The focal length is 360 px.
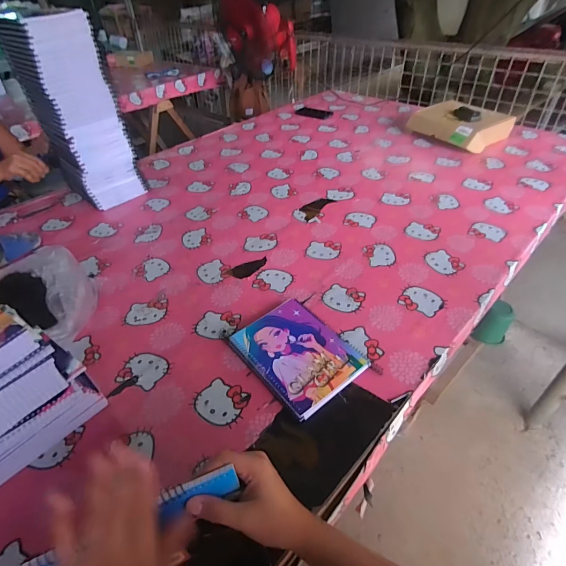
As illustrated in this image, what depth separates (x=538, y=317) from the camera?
163.2 cm

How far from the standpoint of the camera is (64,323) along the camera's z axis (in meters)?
0.656

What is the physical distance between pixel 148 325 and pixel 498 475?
1.376 m

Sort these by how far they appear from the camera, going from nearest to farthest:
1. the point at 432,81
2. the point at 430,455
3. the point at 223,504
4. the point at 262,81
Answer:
the point at 223,504, the point at 430,455, the point at 432,81, the point at 262,81

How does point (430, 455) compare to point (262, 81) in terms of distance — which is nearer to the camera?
point (430, 455)

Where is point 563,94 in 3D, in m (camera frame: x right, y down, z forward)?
(1.062, -0.716, 1.356)

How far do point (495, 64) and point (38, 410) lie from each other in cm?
183.1

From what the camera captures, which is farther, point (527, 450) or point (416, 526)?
point (527, 450)

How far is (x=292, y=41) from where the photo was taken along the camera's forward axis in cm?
202.3

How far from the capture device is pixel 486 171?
3.797 feet

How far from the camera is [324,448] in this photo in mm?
526

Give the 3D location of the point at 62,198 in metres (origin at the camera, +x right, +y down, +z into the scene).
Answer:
(-0.722, -0.278, 1.171)

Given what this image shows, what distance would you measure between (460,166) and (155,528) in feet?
4.171

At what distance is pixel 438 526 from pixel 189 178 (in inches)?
56.76

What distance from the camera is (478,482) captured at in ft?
4.284

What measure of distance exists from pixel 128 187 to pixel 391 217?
0.797 meters

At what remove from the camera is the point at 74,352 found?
68.8 centimetres

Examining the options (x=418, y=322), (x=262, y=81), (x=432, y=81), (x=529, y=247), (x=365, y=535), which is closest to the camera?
(x=418, y=322)

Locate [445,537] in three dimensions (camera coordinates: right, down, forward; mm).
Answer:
(535, 840, 1181)

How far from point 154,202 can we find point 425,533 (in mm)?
1385

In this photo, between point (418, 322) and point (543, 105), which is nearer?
point (418, 322)

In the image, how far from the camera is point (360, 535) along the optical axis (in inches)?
46.51

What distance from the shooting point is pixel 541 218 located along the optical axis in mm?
923
